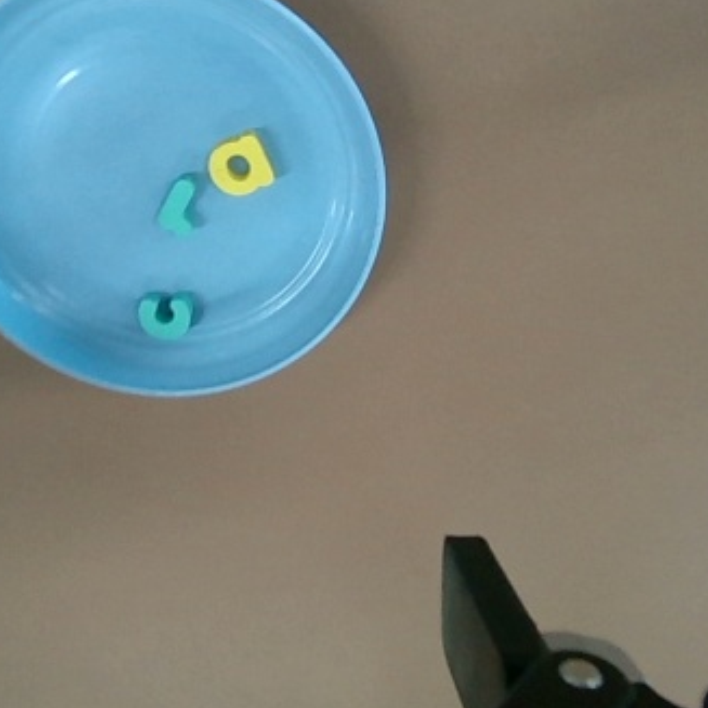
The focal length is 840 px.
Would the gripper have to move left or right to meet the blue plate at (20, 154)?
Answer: Pretty sure it's left.
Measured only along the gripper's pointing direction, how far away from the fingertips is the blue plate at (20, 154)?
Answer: Looks like 208 millimetres.
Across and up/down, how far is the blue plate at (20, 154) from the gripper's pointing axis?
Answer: It's 91 millimetres to the left and 82 millimetres up.
